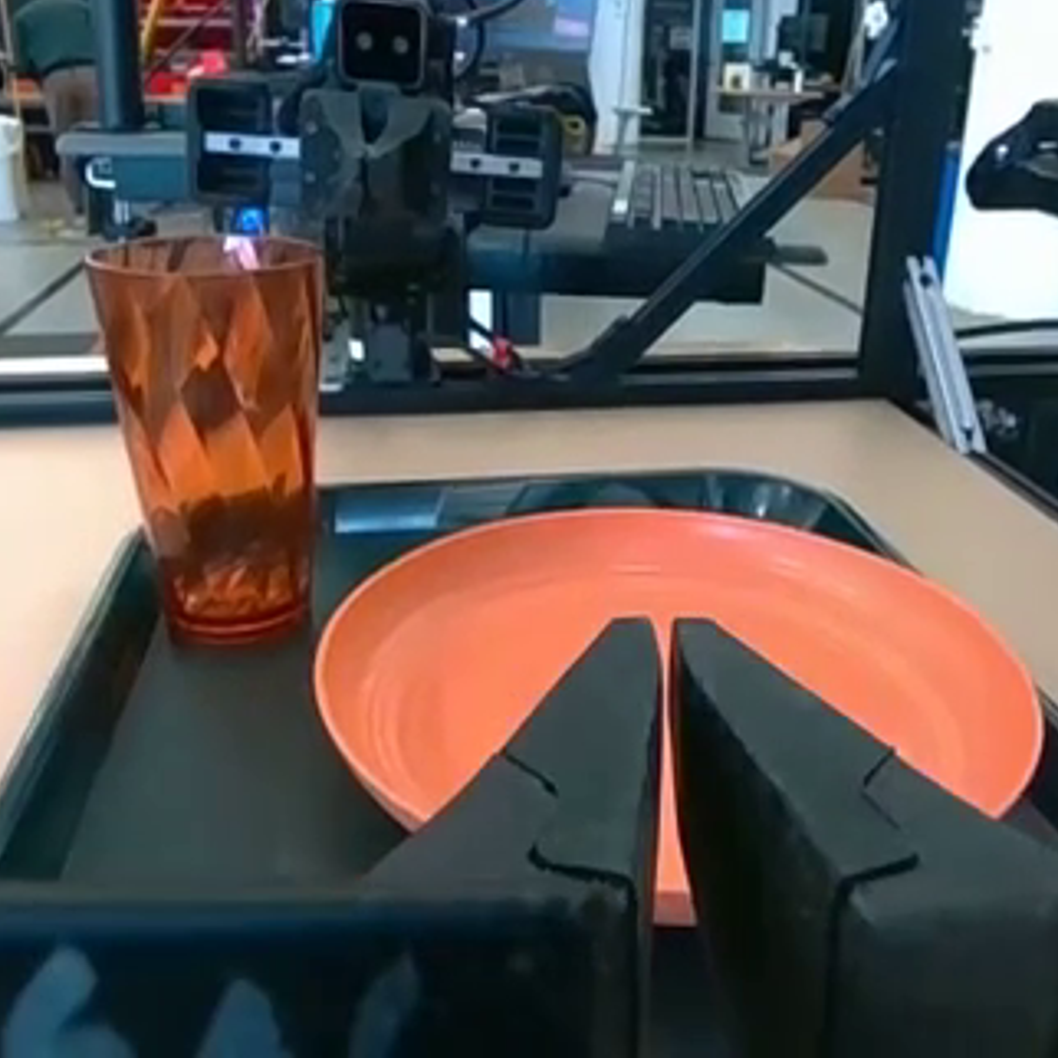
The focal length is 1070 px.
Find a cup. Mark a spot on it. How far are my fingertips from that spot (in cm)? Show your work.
Where the fingertips would meet: pixel (666, 660), depth ≈ 11.0 cm
Cup: pixel (211, 300), depth ≈ 38.1 cm
Ahead = object depth − fingertip depth = 38.1 − 11.0 = 27.1 cm
Right of the fingertips ≈ -13.8 cm
Down from the fingertips ≈ -8.1 cm
Straight-line distance = √(ahead² + right² + down²) = √(27.1² + (-13.8)² + (-8.1)²) = 31.5 cm
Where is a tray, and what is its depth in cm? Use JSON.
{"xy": [182, 790], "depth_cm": 35.4}
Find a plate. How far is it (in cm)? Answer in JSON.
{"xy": [451, 642], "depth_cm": 41.4}
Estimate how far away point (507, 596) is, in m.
0.446
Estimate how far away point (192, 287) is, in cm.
37.8
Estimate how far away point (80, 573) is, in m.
0.485
